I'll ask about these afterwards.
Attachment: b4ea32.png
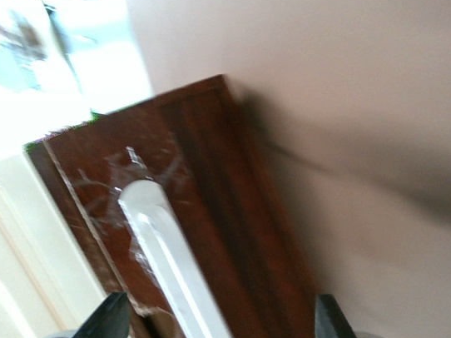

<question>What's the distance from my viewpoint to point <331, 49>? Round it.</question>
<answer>23 centimetres</answer>
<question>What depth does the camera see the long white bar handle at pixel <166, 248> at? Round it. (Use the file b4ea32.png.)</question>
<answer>29 centimetres</answer>
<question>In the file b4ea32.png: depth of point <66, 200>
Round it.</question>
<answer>30 centimetres</answer>
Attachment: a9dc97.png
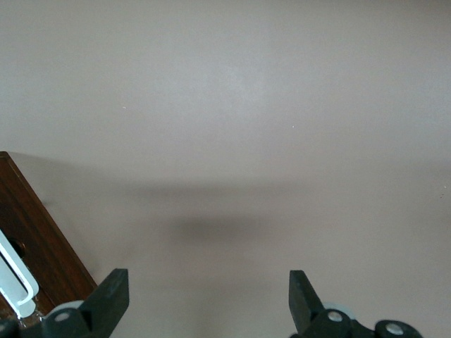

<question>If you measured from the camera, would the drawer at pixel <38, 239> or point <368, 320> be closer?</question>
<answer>The drawer at pixel <38, 239></answer>
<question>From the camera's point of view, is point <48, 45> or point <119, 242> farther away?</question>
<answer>Point <119, 242></answer>
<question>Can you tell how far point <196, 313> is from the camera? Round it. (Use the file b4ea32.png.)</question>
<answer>30 centimetres</answer>
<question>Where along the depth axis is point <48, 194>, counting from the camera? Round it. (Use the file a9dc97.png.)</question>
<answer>56 centimetres</answer>
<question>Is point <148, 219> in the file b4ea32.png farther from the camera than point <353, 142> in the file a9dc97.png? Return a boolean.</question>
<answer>False</answer>
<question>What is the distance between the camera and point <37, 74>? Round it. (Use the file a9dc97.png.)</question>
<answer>51 centimetres</answer>
